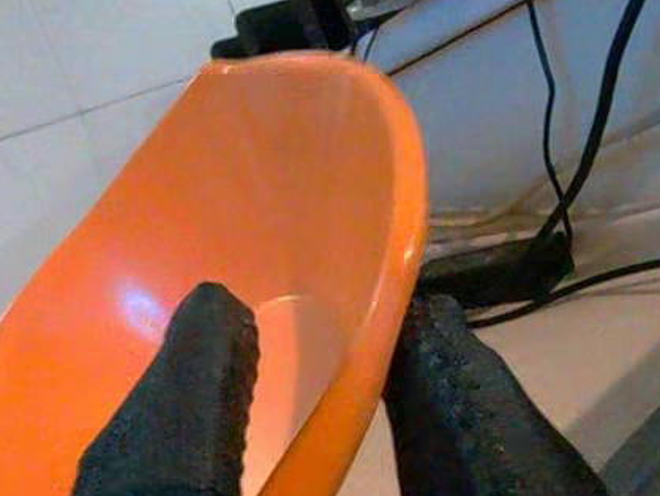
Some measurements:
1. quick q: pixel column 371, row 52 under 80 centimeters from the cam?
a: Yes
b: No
a
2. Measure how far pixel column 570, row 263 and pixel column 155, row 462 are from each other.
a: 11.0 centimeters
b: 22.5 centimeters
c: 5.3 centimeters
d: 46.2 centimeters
d
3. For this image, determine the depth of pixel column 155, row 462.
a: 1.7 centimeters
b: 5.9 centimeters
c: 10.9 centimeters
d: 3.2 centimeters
b
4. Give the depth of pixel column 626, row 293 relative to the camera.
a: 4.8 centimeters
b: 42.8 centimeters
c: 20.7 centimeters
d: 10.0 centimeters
b
